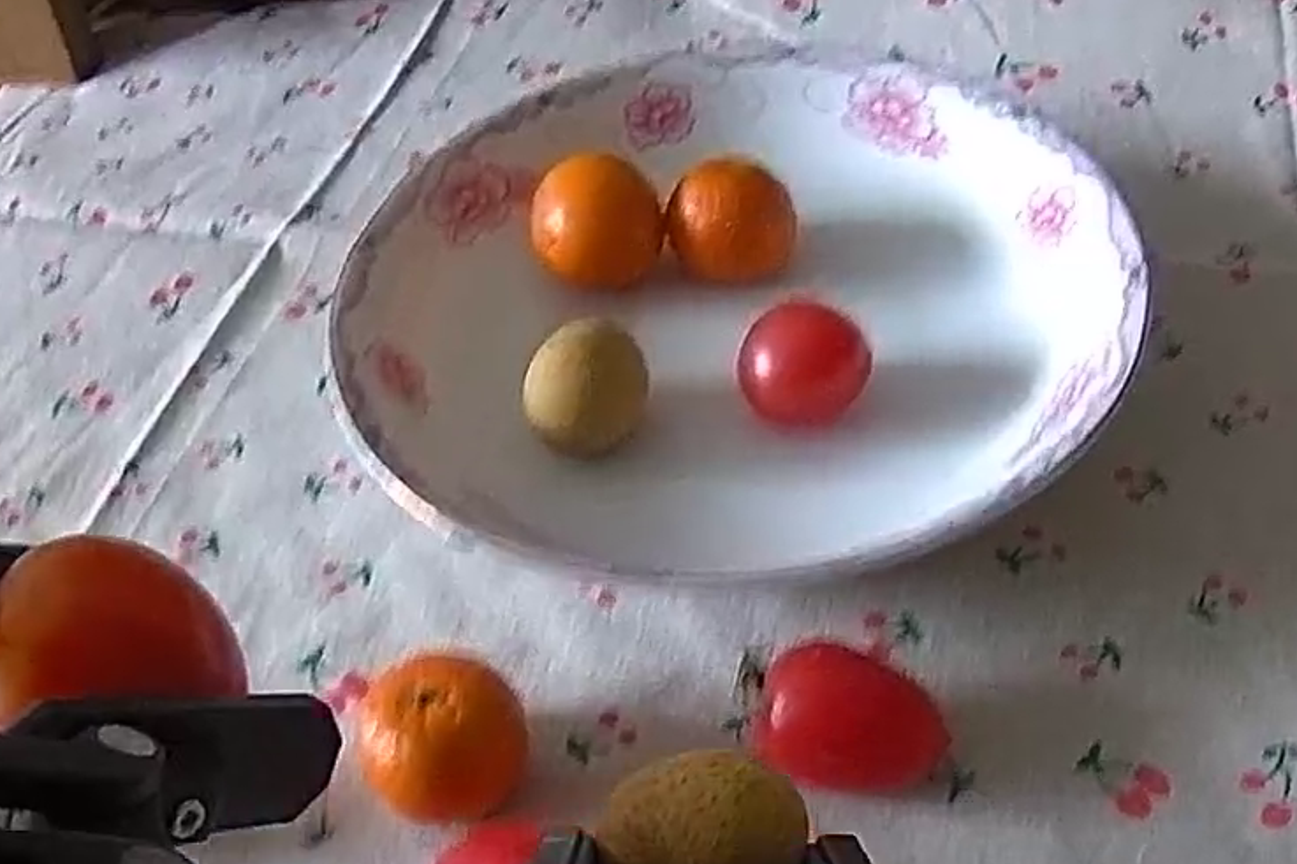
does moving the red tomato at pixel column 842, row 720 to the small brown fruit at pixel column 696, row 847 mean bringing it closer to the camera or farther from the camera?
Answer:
closer
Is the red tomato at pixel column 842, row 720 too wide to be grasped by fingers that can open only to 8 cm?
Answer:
no
